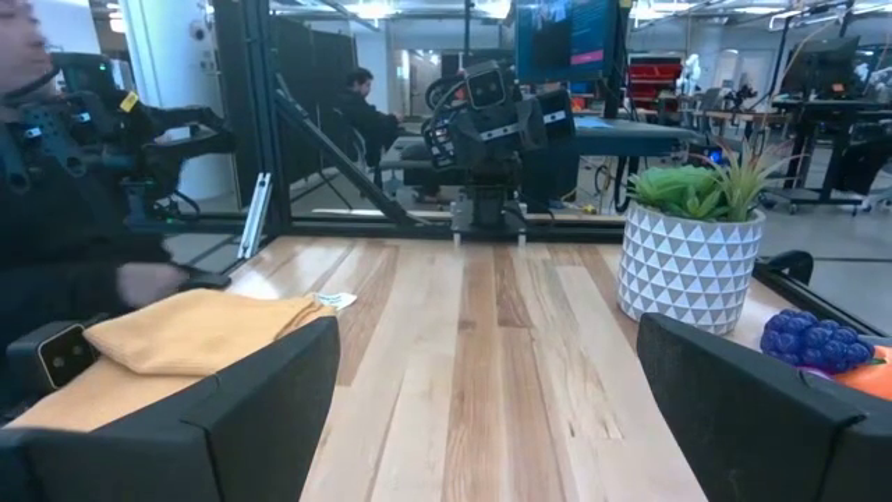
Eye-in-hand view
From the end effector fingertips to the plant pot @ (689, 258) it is 0.40 m.
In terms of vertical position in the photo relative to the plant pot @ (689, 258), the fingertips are further down.
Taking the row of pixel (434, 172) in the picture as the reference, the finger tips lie below it.
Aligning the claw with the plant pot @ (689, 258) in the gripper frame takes 0.22 m to the right and 0.10 m down.
